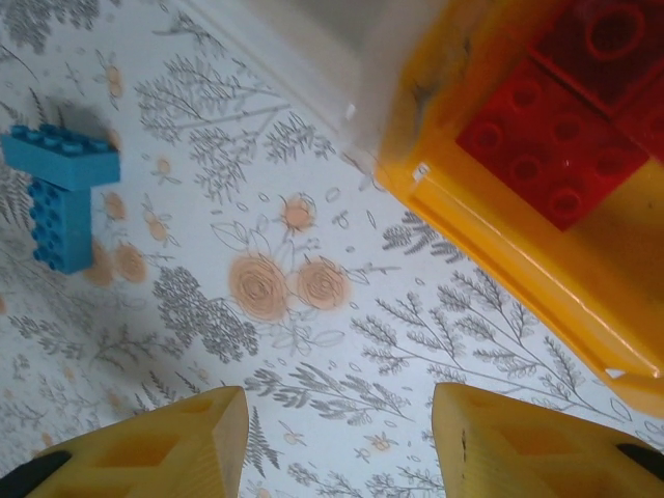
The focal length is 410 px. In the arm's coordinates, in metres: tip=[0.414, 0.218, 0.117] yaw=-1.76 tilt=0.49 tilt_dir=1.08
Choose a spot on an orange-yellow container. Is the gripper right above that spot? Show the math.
Orange-yellow container: pixel (591, 279)
Going straight down, the gripper lands at: (440, 268)
Offset right in the picture ≈ 0.053 m
Offset up in the picture ≈ 0.015 m (measured in the arm's xy plane; from this camera angle, the point appears below the landing spot)
Picture right, in the arm's axes = (cos(yaw), sin(yaw)) = (cos(-1.76), sin(-1.76)) = (-0.188, -0.982)
Picture up, in the arm's axes = (-sin(yaw), cos(yaw)) = (0.982, -0.188)
Move = offset right * picture right + offset up * picture up = 0.053 * (-0.188, -0.982) + 0.015 * (0.982, -0.188) = (0.005, -0.055) m
Target = tip + move = (0.414, 0.218) + (0.005, -0.055) = (0.419, 0.163) m
Length of the move = sqrt(0.005^2 + (-0.055)^2) = 0.055 m
Lined up (within 0.02 m)? 0.055 >= 0.02, so no
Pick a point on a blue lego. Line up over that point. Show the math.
Blue lego: pixel (75, 161)
Going straight down, the gripper lands at: (440, 268)
Offset right in the picture ≈ -0.196 m
Offset up in the picture ≈ 0.045 m
Picture right, in the arm's axes = (cos(yaw), sin(yaw)) = (cos(-1.76), sin(-1.76)) = (-0.188, -0.982)
Picture up, in the arm's axes = (-sin(yaw), cos(yaw)) = (0.982, -0.188)
Move = offset right * picture right + offset up * picture up = -0.196 * (-0.188, -0.982) + 0.045 * (0.982, -0.188) = (0.081, 0.184) m
Target = tip + move = (0.414, 0.218) + (0.081, 0.184) = (0.495, 0.402) m
Length of the move = sqrt(0.081^2 + 0.184^2) = 0.201 m
Lined up to begin with (within 0.02 m)? 0.201 >= 0.02, so no
